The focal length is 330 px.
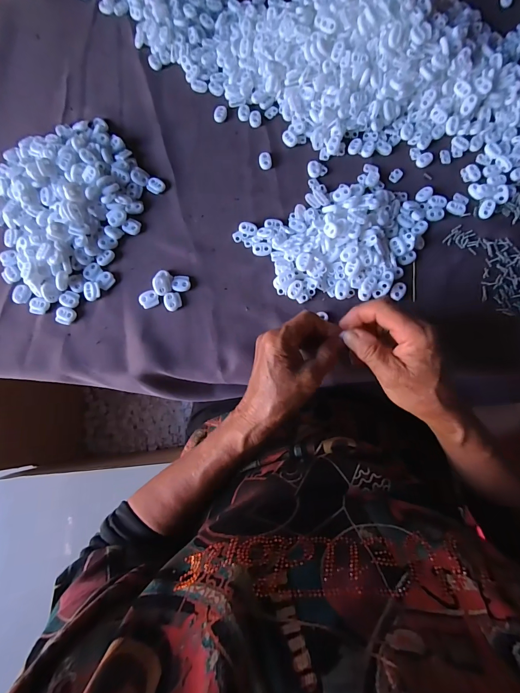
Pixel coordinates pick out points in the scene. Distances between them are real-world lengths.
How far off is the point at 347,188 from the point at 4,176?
16.68 inches

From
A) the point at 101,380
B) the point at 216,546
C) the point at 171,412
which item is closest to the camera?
the point at 216,546

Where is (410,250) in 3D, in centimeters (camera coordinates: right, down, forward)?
(17.5, -11.1, 38.5)

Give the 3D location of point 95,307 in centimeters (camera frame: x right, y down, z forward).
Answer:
(-19.2, -4.6, 38.6)

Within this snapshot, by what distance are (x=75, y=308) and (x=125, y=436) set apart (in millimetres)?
558

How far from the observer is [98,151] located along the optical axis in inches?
15.96

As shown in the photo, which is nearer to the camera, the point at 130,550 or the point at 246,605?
the point at 246,605

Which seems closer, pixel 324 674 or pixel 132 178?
pixel 324 674

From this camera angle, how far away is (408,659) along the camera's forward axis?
159 mm

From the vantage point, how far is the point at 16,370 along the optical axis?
1.219 ft

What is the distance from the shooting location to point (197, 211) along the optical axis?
0.408 meters

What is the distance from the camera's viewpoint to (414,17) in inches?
15.63

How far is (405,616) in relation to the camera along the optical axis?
0.184 metres

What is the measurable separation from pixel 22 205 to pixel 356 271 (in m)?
0.402

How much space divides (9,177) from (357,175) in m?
0.429

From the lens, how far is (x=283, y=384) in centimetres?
27.7

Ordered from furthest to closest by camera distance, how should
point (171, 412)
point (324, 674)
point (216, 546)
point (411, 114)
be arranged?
point (171, 412) → point (411, 114) → point (216, 546) → point (324, 674)

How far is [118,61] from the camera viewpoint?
454 mm

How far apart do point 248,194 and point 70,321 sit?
0.856 ft

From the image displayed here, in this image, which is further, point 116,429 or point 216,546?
point 116,429

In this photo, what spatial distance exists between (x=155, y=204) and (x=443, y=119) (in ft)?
1.250

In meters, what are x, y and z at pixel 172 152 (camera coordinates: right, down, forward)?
(-0.112, -0.247, 0.422)

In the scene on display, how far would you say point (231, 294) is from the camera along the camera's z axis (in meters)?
0.386
